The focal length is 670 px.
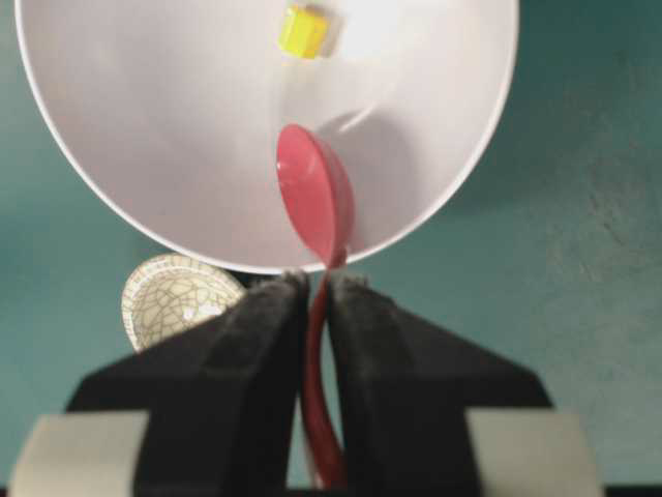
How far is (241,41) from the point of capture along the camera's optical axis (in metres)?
0.24

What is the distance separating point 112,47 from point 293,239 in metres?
0.09

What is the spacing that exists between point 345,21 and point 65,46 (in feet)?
0.30

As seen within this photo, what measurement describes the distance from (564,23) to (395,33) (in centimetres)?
5.9

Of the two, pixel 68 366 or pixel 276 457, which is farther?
pixel 68 366

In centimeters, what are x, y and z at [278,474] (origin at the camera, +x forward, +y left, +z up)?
(11.5, 0.8, -3.7)

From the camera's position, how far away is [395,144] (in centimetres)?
22.9

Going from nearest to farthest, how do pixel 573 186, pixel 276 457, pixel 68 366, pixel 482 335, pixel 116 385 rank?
pixel 116 385
pixel 276 457
pixel 573 186
pixel 482 335
pixel 68 366

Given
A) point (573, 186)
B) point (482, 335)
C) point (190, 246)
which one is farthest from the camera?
point (482, 335)

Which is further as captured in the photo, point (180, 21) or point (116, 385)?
point (180, 21)

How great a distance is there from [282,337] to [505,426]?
0.04 m

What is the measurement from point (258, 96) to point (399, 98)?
5.2cm

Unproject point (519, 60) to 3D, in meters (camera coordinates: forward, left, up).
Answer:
(0.240, -0.068, 0.070)

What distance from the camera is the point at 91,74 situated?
0.22 m

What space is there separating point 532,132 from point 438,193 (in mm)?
69

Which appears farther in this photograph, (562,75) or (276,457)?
(562,75)

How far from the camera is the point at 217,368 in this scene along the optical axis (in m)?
0.09

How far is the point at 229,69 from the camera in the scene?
24.3cm

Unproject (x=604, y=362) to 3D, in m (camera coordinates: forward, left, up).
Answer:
(0.281, -0.115, -0.044)

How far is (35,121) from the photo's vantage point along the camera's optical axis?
0.907 feet

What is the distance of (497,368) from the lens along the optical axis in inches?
3.60

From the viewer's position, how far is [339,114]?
245 millimetres

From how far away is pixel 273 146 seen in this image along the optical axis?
249mm
